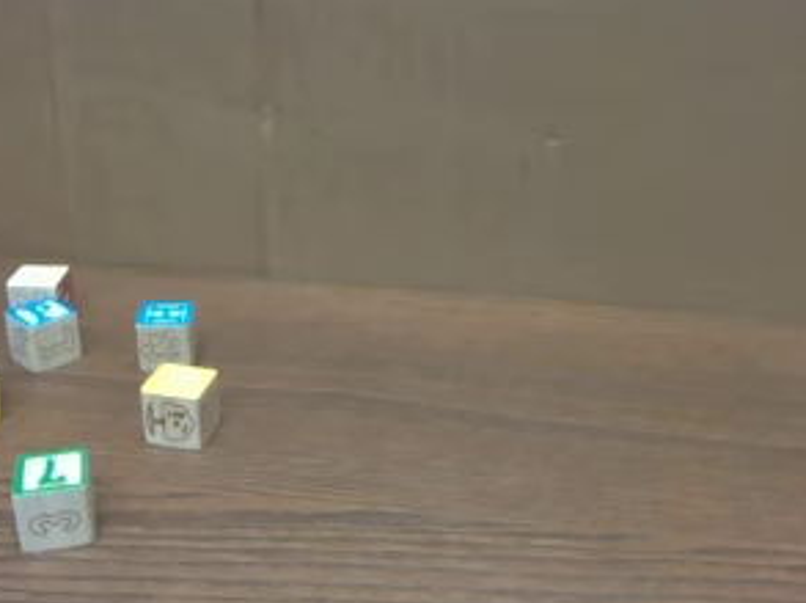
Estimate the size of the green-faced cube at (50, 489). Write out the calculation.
Physical span ≈ 4.1 cm
Edge pixels: (46, 453), (58, 549)
Span in pixels = √((58 - 46)² + (549 - 453)²) = 97 px
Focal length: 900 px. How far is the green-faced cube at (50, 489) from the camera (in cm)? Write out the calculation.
Depth = focal length · physical span / span in pixels = 900 · 4.1 / 97 = 38.0 cm
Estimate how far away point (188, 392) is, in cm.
44.1
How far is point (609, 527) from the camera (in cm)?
40.8
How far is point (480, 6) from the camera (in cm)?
55.6
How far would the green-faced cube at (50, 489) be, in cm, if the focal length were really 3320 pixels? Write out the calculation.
Depth = focal length · physical span / span in pixels = 3320 · 4.1 / 97 = 140.3 cm
